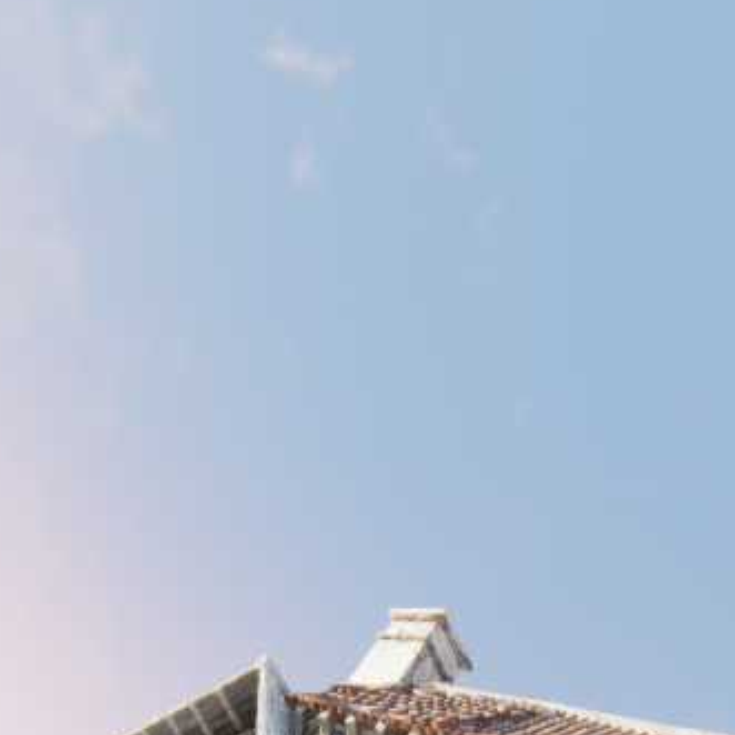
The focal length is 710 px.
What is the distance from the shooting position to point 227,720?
10.7 m

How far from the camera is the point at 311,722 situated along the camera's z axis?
10673 mm

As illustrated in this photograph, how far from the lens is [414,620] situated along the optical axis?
1550 centimetres

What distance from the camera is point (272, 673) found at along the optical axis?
1082cm

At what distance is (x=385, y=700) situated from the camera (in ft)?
37.8
